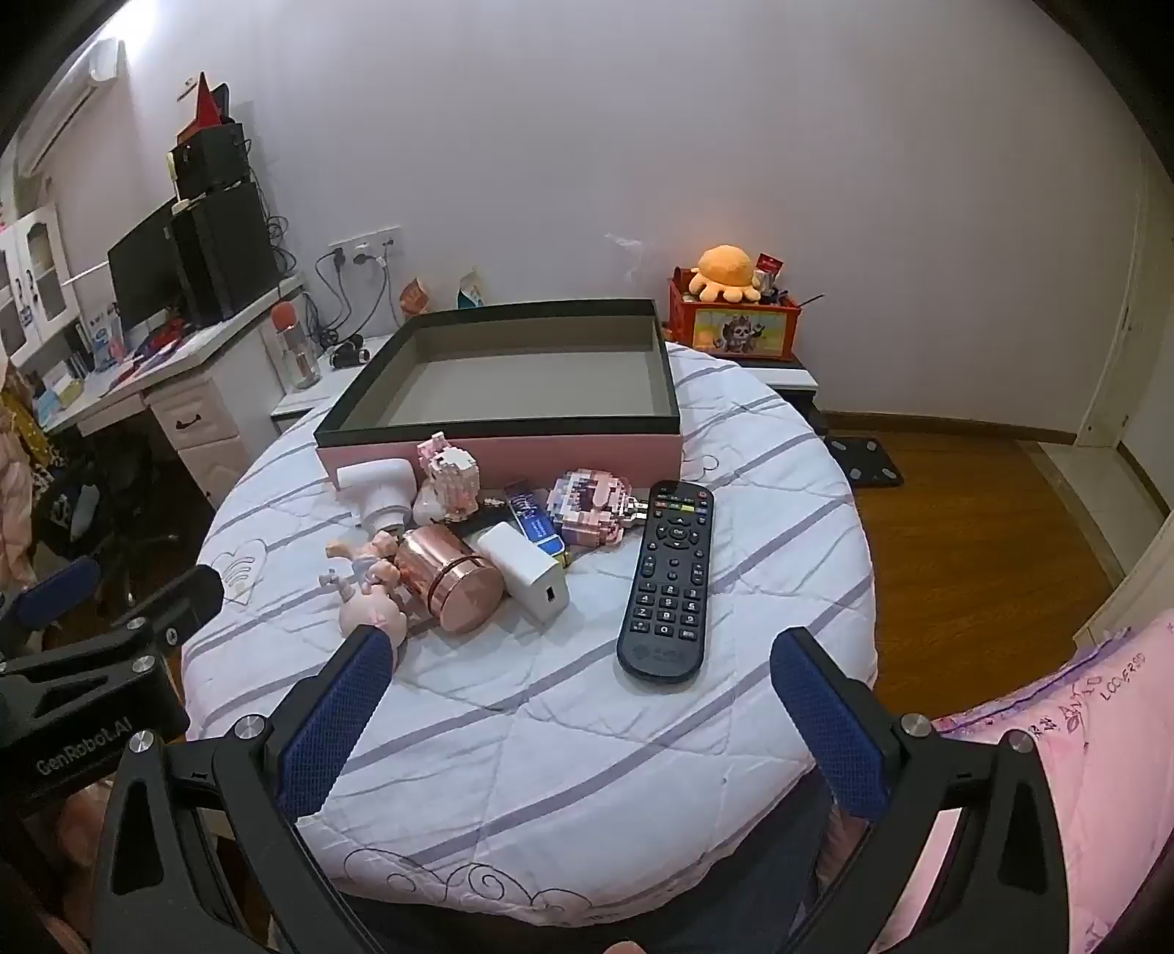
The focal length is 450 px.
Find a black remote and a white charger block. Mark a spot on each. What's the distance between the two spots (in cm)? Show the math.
Black remote: pixel (662, 637), depth ≈ 22.4 cm
White charger block: pixel (536, 581), depth ≈ 23.1 cm
Gap across the image ≈ 7.1 cm
Depth gap = 23.1 - 22.4 = 0.7 cm
Straight-line distance = √(gap across the image² + depth gap²) = √(7.1² + 0.7²) = 7.1 cm
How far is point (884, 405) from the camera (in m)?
1.431
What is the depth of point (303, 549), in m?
0.299
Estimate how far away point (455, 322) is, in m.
0.476
